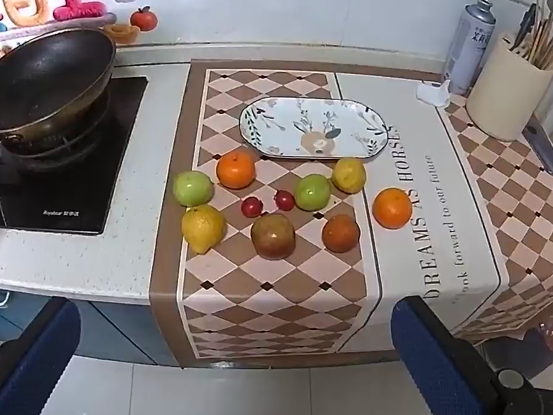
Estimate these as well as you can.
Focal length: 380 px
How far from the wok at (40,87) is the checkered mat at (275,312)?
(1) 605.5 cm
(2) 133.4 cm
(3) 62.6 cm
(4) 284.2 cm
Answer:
(3) 62.6 cm
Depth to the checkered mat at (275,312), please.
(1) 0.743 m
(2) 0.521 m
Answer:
(2) 0.521 m
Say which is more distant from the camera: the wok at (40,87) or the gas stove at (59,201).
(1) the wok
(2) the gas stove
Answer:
(1) the wok
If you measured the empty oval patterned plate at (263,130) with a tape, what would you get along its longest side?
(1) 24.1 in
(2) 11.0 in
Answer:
(2) 11.0 in
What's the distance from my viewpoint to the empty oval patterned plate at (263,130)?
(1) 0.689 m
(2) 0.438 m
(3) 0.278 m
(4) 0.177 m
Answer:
(1) 0.689 m
